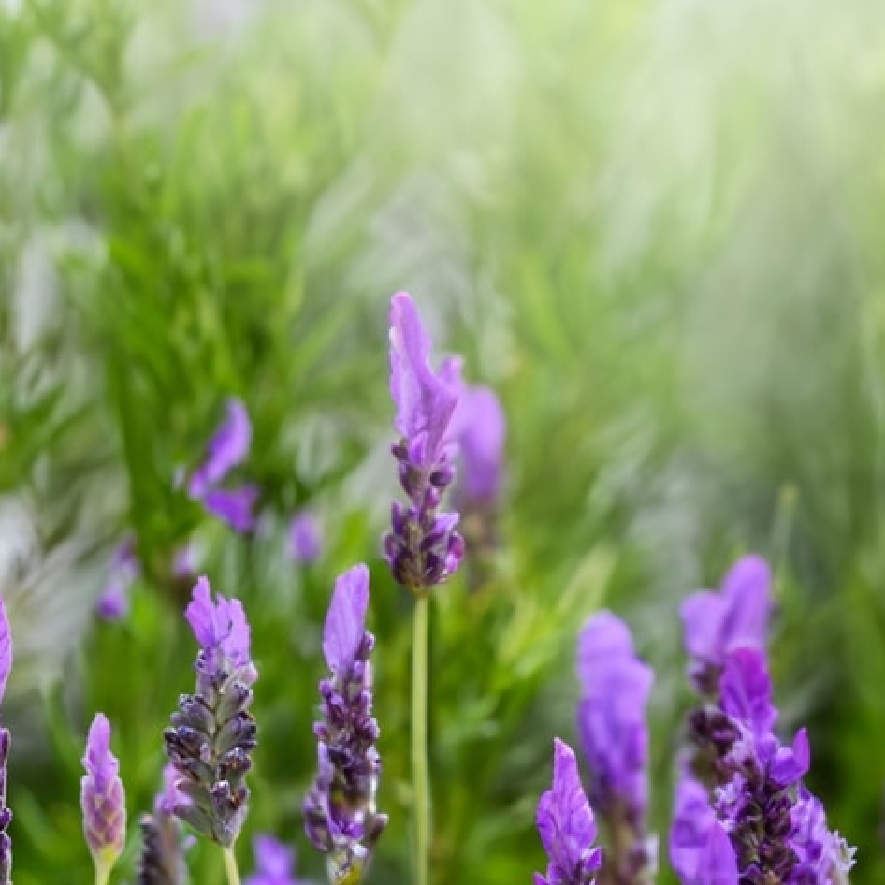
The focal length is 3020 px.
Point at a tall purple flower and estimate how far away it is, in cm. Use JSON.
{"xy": [423, 457], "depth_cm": 47.0}
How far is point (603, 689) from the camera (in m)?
0.530
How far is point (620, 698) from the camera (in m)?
0.528
